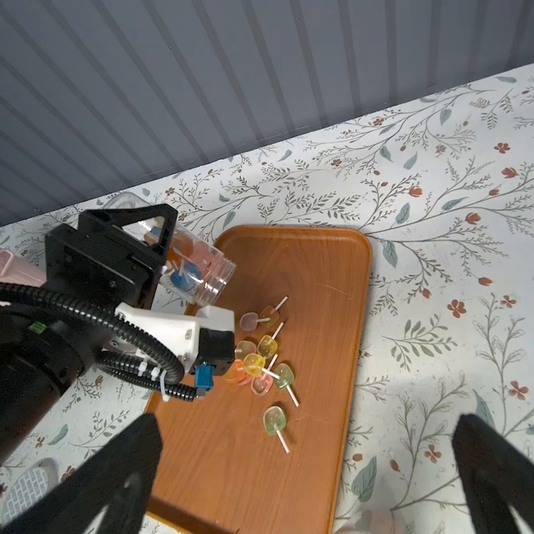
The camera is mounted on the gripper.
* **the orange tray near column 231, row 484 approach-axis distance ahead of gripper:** 9.9 centimetres.
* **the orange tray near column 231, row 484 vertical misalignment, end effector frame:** 20.8 centimetres down.
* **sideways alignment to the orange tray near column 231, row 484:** 7.5 centimetres to the left.
